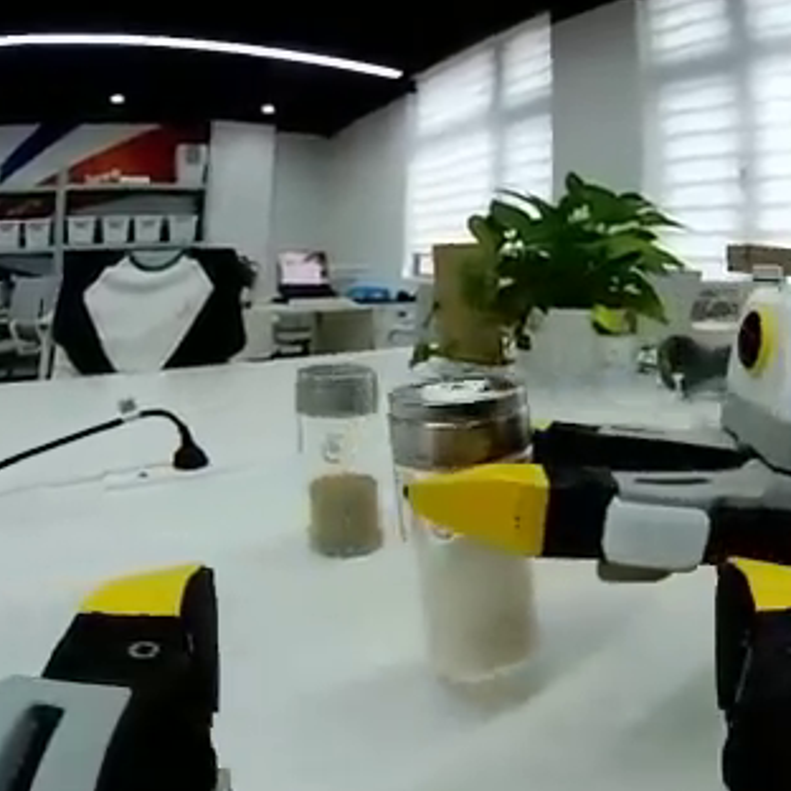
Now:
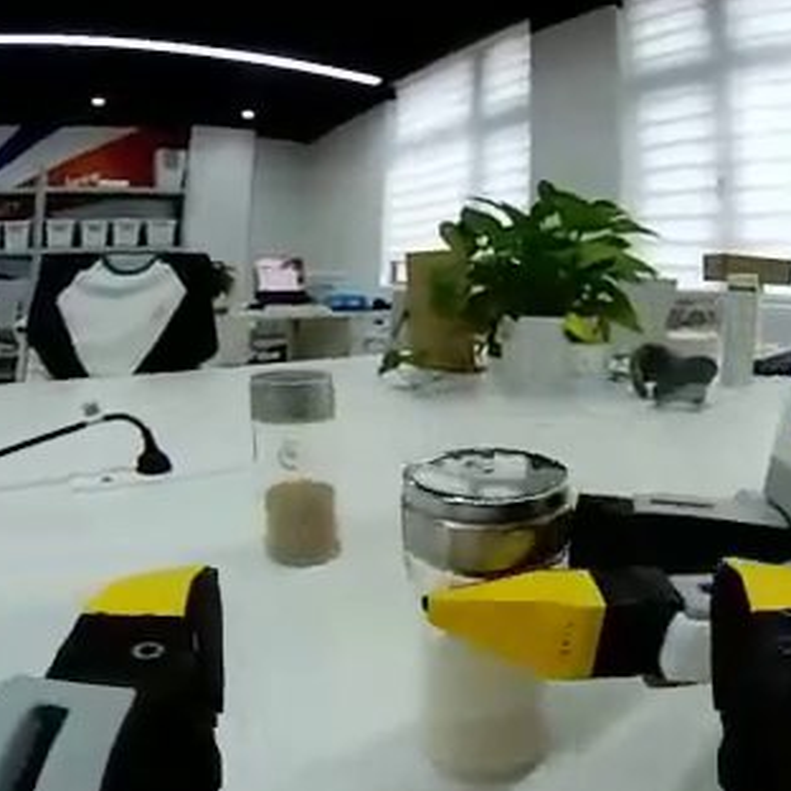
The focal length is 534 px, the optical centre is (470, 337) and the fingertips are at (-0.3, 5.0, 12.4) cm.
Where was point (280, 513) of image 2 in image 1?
[323, 504]
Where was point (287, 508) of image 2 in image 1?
[331, 500]
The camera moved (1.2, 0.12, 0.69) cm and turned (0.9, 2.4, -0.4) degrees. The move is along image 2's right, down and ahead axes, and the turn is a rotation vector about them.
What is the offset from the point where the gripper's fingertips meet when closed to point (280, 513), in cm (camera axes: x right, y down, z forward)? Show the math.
Same point in image 1: (323, 504)
Lens distortion: too large to triangulate
Depth by eye ~ 30.6 cm
Right of the camera ~ -11.9 cm
Down from the camera ~ 11.0 cm
From the fingertips = (right, down, depth) - fingertips = (-11.9, 11.0, 30.6) - (-0.3, 5.0, 12.4) = (-11.6, 6.0, 18.2) cm
If I closed now, would that point be between the fingertips? no
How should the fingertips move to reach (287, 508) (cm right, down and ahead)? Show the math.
Same point in image 1: (331, 500)
Lens distortion: too large to triangulate
Depth by eye ~ 30.5 cm
Right of the camera ~ -11.3 cm
Down from the camera ~ 10.6 cm
From the fingertips = (right, down, depth) - fingertips = (-11.3, 10.6, 30.5) - (-0.3, 5.0, 12.4) = (-11.0, 5.6, 18.1) cm
If I closed now, would that point be between the fingertips? no
